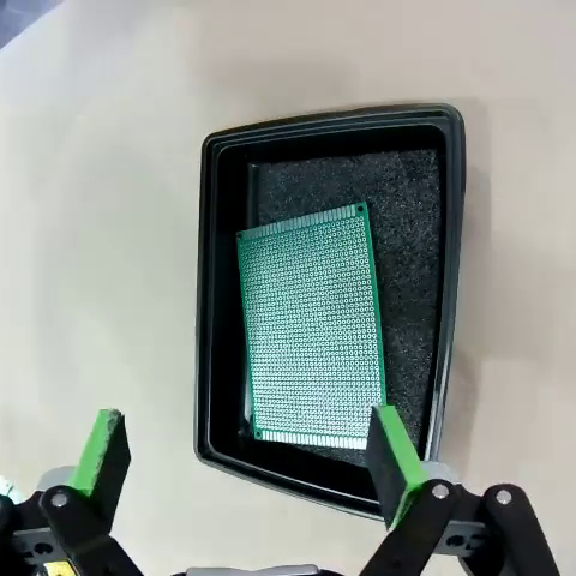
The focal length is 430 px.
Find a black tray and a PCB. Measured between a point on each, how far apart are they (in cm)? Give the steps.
Black tray: at (220, 301), depth ~ 23.5 cm
PCB: at (313, 330), depth ~ 21.7 cm
Difference in the image plane ~ 5.0 cm
Depth difference = 23.5 - 21.7 = 1.8 cm
Total distance = sqrt(difference in the image plane**2 + depth difference**2) = sqrt(5.0**2 + 1.8**2) = 5.3 cm
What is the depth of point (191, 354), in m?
0.285
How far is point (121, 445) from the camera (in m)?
0.127
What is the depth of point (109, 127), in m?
0.329
